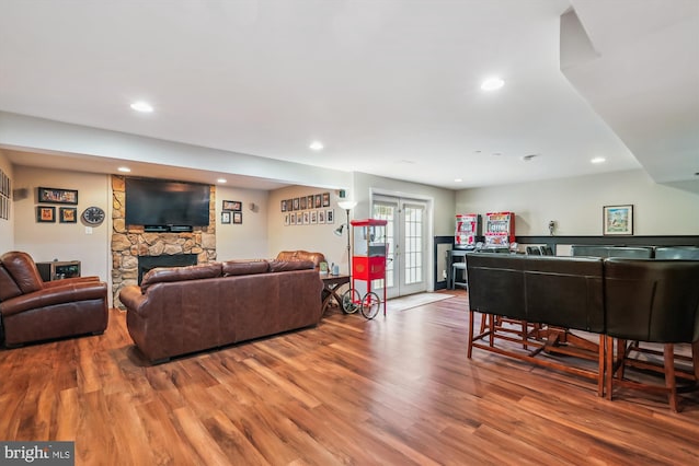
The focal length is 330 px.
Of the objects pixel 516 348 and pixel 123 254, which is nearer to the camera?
pixel 516 348

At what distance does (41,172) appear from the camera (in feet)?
17.1

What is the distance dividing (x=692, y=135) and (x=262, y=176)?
456 cm

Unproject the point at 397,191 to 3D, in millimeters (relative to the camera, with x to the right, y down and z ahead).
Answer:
(919, -793, 6303)

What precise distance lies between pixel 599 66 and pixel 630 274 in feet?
4.84

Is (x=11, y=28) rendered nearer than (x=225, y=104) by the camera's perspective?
Yes

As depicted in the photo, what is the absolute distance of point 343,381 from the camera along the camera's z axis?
272cm

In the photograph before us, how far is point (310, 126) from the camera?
3285 millimetres

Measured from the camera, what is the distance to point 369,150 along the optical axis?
4.19 metres

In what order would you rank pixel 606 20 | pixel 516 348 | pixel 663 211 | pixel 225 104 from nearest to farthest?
pixel 606 20
pixel 225 104
pixel 516 348
pixel 663 211

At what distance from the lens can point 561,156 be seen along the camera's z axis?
14.8 ft

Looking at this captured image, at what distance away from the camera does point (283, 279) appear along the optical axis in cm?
388

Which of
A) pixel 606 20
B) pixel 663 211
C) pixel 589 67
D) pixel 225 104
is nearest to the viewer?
pixel 606 20

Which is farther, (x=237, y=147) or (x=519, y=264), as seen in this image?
(x=237, y=147)

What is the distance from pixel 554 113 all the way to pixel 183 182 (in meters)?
6.16

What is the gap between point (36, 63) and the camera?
206 centimetres

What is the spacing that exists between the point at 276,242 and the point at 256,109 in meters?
4.94

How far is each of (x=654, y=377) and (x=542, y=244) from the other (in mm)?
4085

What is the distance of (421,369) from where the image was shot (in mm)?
2971

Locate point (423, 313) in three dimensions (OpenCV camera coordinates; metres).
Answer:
(1.16, 1.27, 5.14)

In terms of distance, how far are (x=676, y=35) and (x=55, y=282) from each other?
6166mm

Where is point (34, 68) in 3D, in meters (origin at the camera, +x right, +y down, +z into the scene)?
(-2.04, -1.07, 2.12)

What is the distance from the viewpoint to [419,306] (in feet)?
18.4
